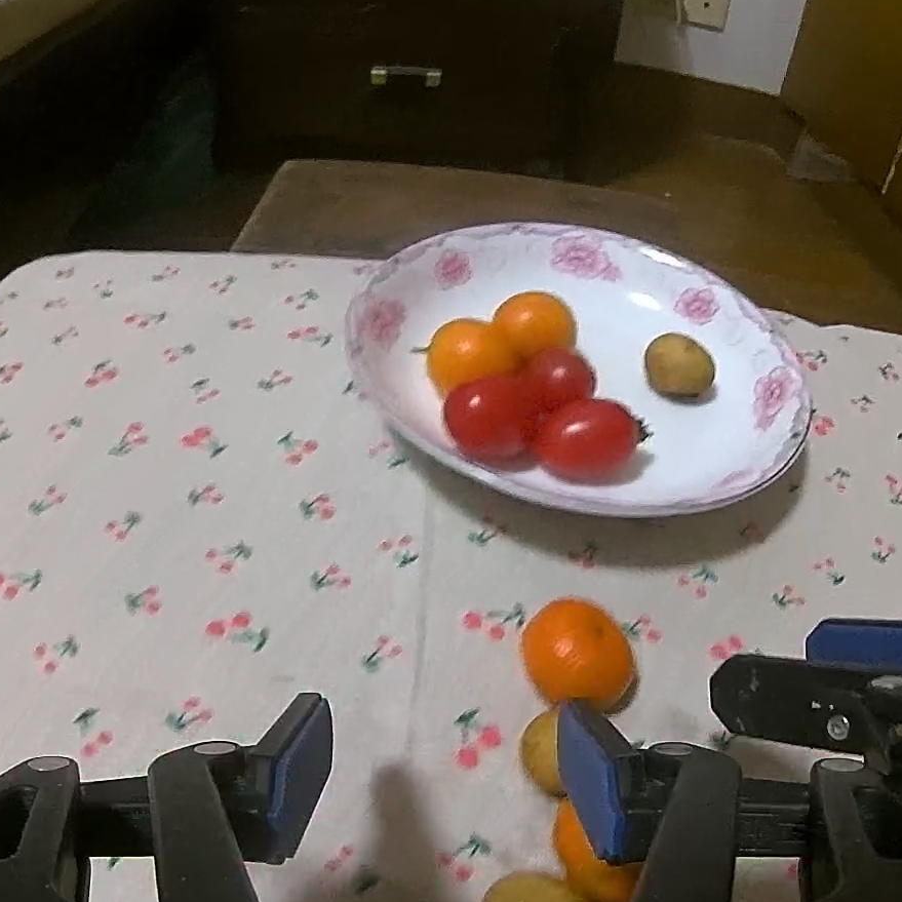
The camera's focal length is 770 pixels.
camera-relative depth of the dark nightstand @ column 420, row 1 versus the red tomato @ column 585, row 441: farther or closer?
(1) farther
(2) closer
1
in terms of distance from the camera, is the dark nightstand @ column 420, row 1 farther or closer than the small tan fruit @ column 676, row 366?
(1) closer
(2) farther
2
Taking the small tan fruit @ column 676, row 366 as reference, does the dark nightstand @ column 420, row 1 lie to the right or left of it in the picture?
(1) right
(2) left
2
